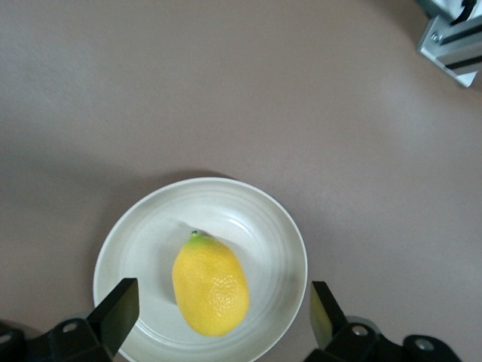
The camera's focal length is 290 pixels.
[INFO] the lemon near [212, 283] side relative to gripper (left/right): Left
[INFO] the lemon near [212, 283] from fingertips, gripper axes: Left by 1.4cm, down by 2.0cm, forward by 6.2cm
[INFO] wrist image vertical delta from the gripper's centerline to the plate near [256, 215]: Up by 2.2cm
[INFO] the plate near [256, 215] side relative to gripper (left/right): Right
